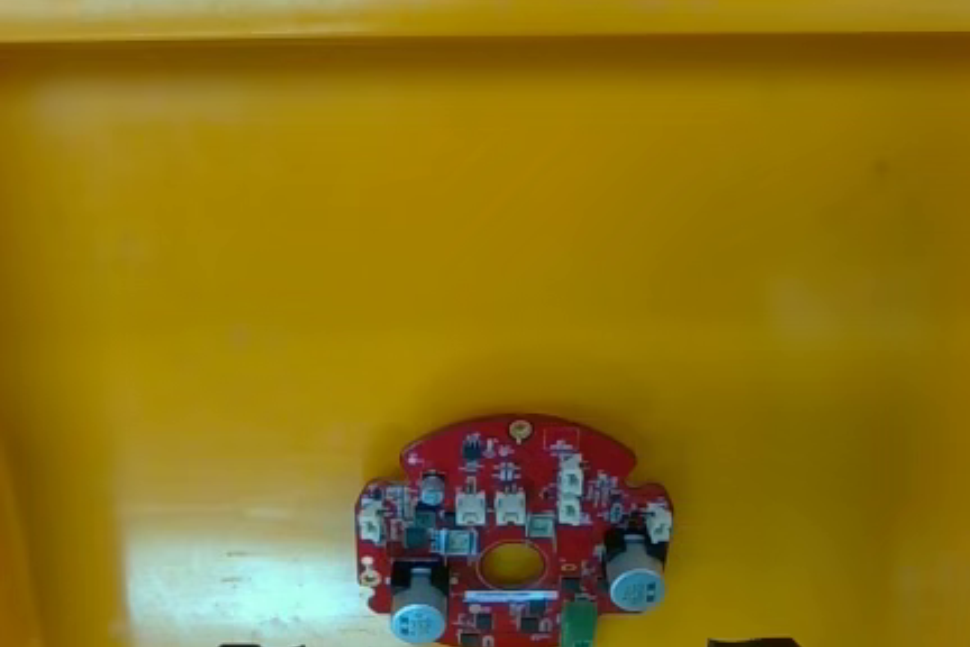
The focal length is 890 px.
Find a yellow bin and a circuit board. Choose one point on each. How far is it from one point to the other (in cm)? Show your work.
Yellow bin: at (719, 25), depth ≈ 16.4 cm
Circuit board: at (506, 531), depth ≈ 25.6 cm
Difference across the image ≈ 12.9 cm
Depth difference = 25.6 - 16.4 = 9.2 cm
Straight-line distance = √(difference across the image² + depth difference²) = √(12.9² + 9.2²) = 15.8 cm
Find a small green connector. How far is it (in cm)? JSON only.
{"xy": [578, 621], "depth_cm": 26.7}
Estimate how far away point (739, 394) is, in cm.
25.7
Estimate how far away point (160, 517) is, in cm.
26.1
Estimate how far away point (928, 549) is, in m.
0.276
